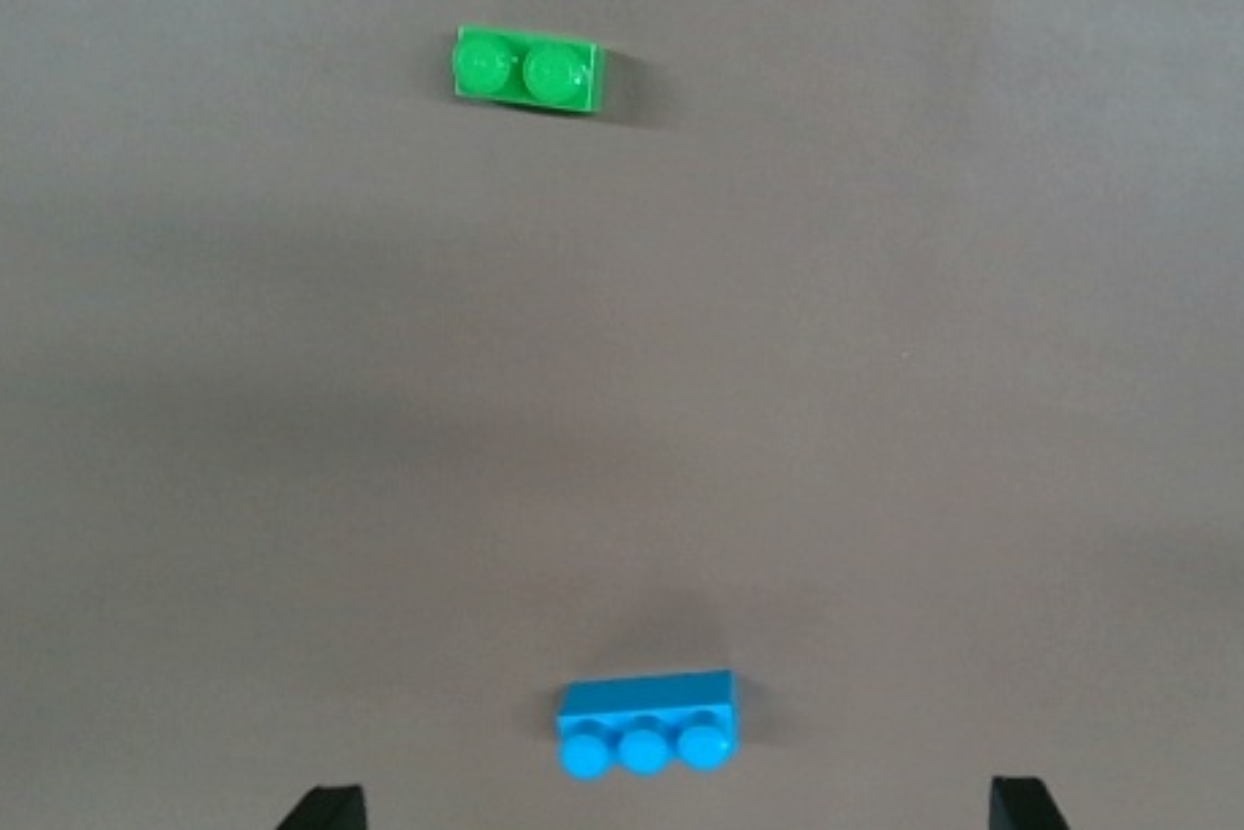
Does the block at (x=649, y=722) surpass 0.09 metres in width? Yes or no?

no

